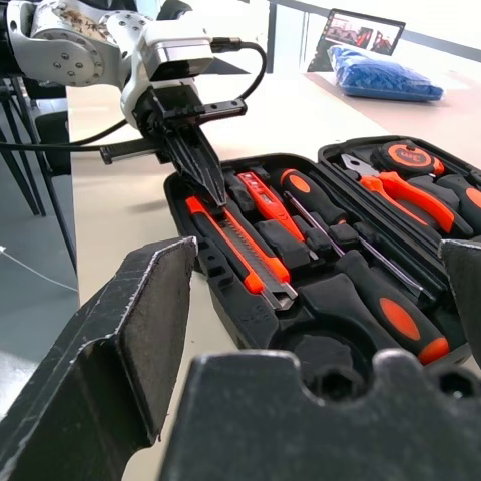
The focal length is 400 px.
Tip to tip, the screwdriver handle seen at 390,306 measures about 0.089 m.
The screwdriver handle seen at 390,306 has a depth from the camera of 0.238 m.
